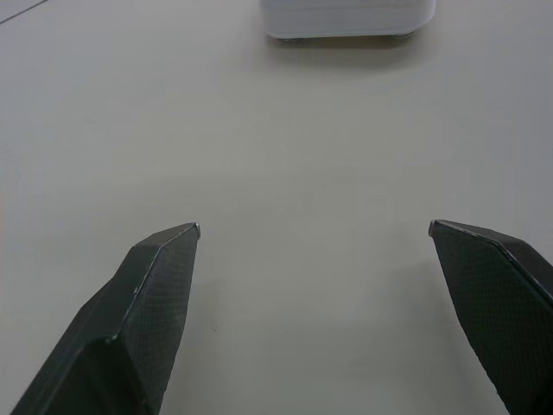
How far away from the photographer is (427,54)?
0.163 m

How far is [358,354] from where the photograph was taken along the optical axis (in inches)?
3.80

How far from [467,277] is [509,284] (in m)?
0.015

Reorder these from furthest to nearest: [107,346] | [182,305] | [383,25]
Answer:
[383,25] > [182,305] > [107,346]

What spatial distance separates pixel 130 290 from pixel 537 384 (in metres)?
0.076

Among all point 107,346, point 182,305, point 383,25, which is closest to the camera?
point 107,346

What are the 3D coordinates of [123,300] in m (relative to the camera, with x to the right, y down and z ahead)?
(-0.027, 0.016, 0.060)

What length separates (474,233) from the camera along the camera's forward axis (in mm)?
80

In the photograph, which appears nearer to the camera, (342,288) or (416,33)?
(342,288)

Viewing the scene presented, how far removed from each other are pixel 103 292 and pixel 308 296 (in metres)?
0.062

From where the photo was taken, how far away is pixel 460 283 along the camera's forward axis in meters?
0.085

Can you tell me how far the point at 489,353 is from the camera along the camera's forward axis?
0.074 meters

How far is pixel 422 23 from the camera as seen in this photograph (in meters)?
0.151

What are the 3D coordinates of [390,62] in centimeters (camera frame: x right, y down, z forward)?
(5.5, -7.1, 16.3)

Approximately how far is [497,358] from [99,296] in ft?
0.266

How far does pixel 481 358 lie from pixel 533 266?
0.026 metres

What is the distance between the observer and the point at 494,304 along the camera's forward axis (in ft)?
0.235

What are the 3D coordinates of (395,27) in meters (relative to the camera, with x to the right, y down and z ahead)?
(0.054, -0.082, 0.152)

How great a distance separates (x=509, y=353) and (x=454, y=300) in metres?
0.022

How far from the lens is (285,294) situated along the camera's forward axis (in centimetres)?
10.8

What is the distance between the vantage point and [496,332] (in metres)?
0.071
